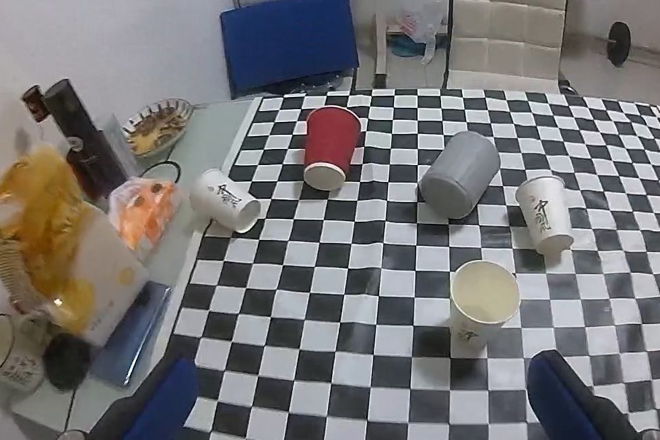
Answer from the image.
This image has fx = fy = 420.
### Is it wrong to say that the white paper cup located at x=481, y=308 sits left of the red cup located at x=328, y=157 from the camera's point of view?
yes

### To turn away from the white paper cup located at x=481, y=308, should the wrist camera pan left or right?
left

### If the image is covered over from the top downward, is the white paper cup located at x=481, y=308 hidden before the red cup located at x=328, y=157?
no

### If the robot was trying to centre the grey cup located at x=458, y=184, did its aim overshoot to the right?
no

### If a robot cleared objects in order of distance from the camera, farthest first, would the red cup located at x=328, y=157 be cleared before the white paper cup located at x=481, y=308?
yes

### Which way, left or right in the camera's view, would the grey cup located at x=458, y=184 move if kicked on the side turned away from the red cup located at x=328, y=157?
left

